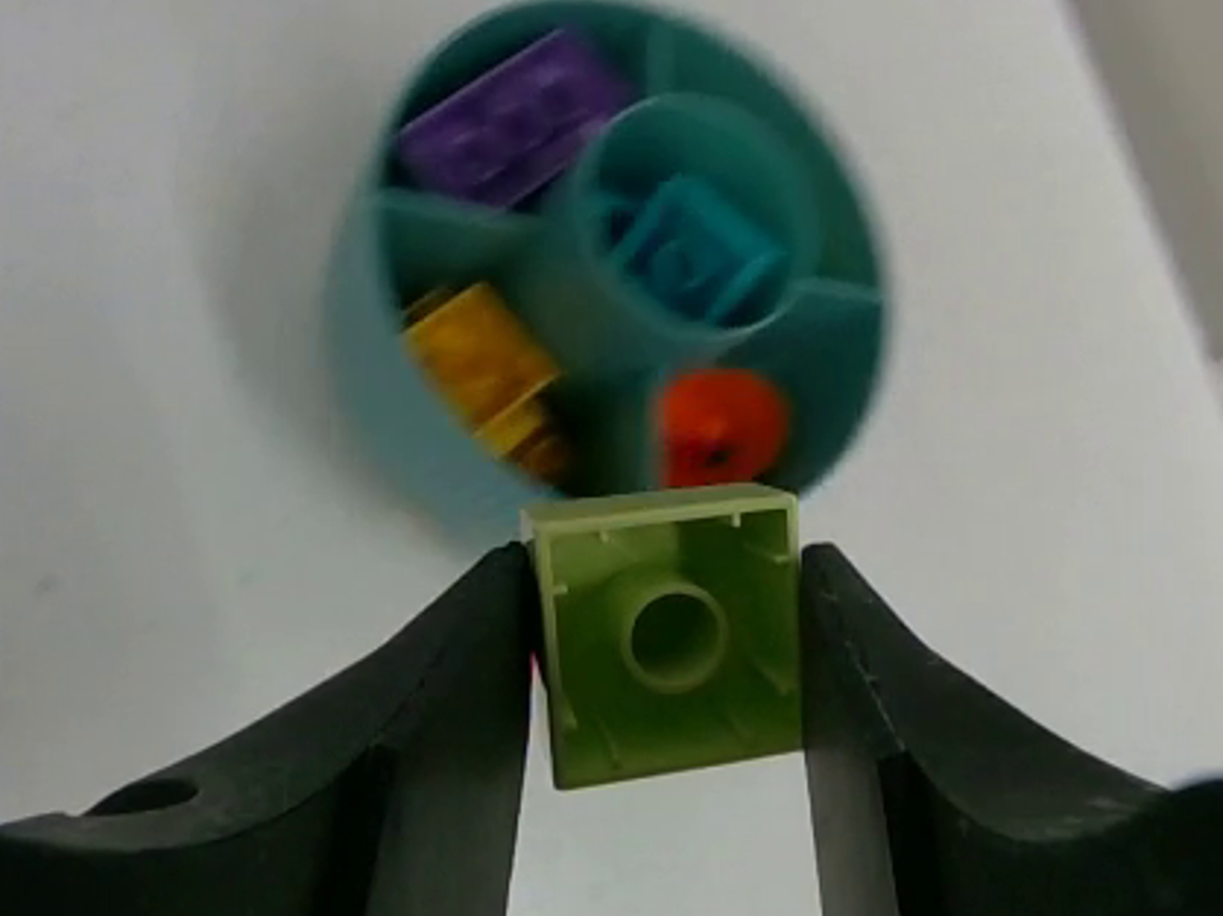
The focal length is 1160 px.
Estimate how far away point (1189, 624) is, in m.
0.494
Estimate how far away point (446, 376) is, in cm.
28.7
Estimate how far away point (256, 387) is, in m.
0.334
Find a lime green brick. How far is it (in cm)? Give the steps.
Location: (668, 589)
Edges: (656, 493), (690, 769)
Size in pixels = √((690 - 656)² + (769 - 493)²) = 278 px
Real size ≈ 3.4 cm
Distance = focal length × real size / size in pixels = 1160 × 3.4 / 278 = 14.2 cm
